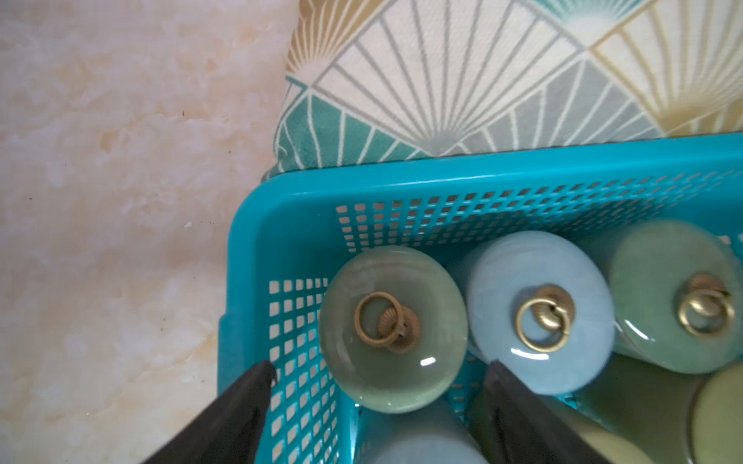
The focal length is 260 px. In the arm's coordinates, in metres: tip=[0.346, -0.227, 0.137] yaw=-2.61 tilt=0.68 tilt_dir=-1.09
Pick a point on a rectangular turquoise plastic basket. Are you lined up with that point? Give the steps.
Rectangular turquoise plastic basket: pixel (432, 205)
Spot straight below the gripper: (372, 354)
Gap right in the picture ≈ 0.036 m
Gap up in the picture ≈ 0.074 m
Picture right, in the arm's axes = (cos(yaw), sin(yaw)) = (cos(-2.61), sin(-2.61)) = (-0.862, -0.507)
Picture up, in the arm's axes = (-sin(yaw), cos(yaw)) = (0.507, -0.862)
Move = gap right × picture right + gap up × picture up = 0.036 × (-0.862, -0.507) + 0.074 × (0.507, -0.862) = (0.006, -0.082) m
Target = tip + move = (0.346, -0.227) + (0.006, -0.082) = (0.352, -0.309) m
Length of the move = √(0.006² + (-0.082)²) = 0.082 m
Lined up (within 0.02 m)? 0.082 ≥ 0.02, so no
